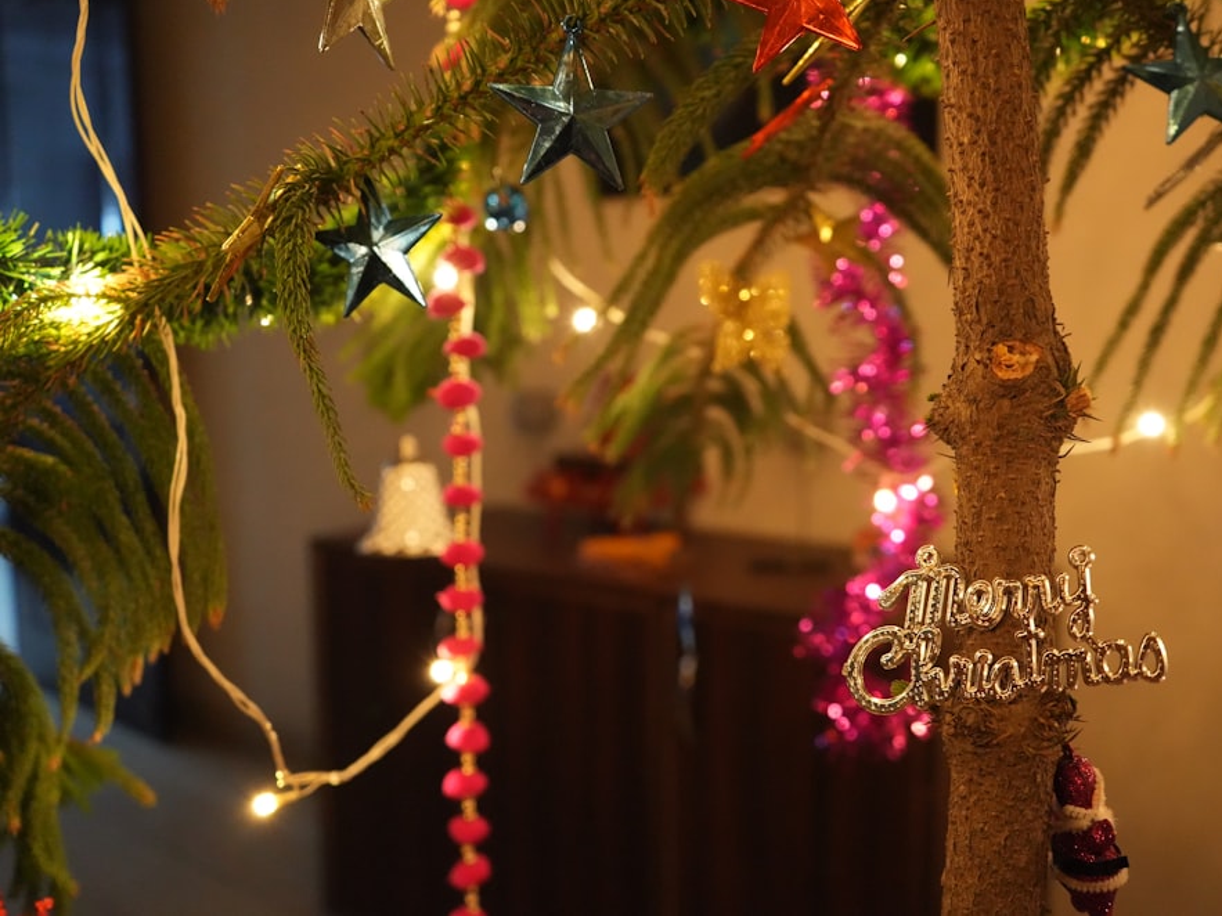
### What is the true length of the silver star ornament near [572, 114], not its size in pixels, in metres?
0.053 m

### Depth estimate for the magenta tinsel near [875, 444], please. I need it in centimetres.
101.5 cm

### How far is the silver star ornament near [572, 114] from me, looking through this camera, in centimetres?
53.5 cm

